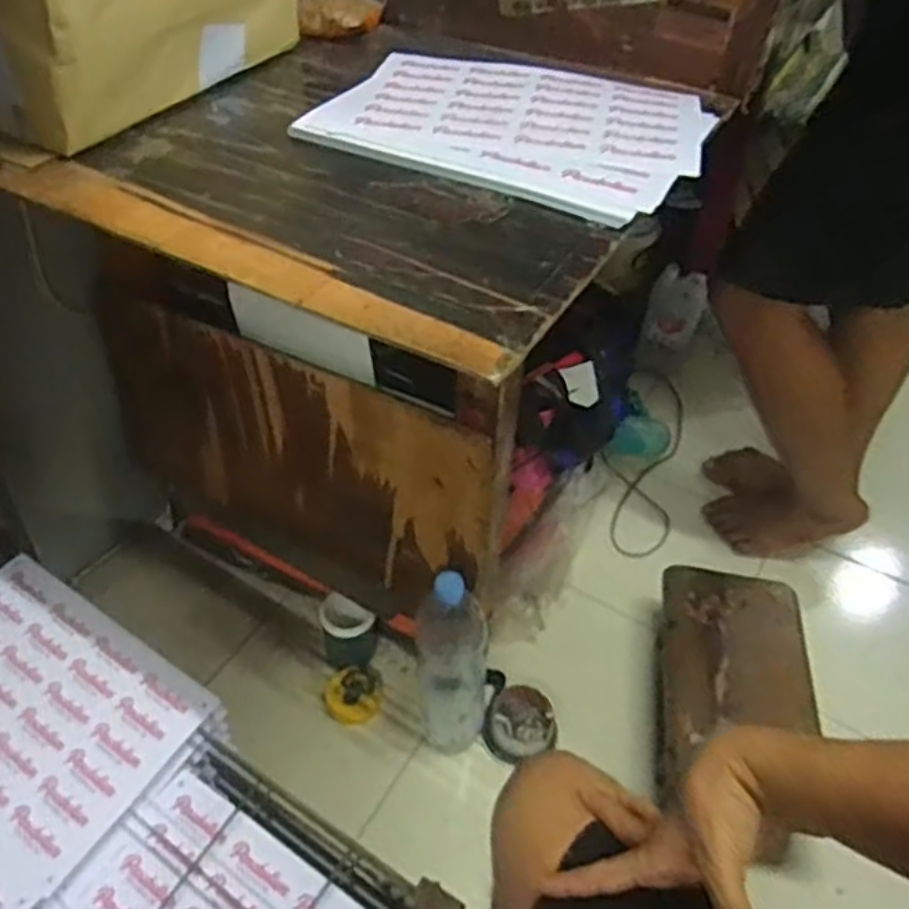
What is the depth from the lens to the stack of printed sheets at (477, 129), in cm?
78.0
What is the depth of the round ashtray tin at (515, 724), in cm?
111.8
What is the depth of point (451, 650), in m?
0.983
